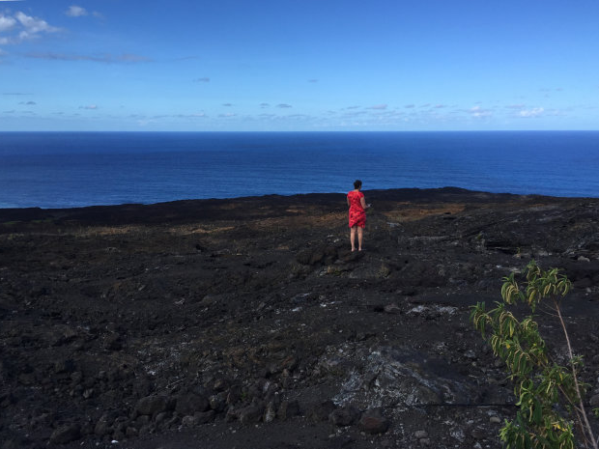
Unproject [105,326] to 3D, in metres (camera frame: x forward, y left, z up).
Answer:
(11.61, 4.81, -2.54)

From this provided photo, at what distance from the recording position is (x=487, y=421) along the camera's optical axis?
623 centimetres

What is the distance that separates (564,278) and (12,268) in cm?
1965

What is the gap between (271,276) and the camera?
1425 cm

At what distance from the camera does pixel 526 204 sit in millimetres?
34220

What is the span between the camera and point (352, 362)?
26.5ft

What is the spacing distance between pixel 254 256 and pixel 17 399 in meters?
10.3

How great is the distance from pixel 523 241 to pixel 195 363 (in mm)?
12059

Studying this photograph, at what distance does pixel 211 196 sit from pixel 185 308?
62747 millimetres

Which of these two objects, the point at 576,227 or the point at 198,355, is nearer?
the point at 198,355

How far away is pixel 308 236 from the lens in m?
21.8

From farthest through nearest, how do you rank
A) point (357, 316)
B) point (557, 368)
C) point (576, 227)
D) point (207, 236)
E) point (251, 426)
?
point (207, 236), point (576, 227), point (357, 316), point (251, 426), point (557, 368)

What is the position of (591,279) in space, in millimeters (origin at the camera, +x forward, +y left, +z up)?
(11235, -7020, -1324)

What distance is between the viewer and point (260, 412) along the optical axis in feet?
22.5

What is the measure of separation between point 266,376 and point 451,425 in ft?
10.8

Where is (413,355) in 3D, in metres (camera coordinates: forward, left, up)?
(7.96, -1.95, -2.24)

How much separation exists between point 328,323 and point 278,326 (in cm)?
113

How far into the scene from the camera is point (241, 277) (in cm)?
1429

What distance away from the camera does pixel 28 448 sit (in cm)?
629

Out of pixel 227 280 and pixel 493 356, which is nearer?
pixel 493 356

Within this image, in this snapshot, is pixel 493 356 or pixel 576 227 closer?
pixel 493 356

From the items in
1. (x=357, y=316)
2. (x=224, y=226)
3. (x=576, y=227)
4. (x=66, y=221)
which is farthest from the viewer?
(x=66, y=221)

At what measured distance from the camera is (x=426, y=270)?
12883 mm
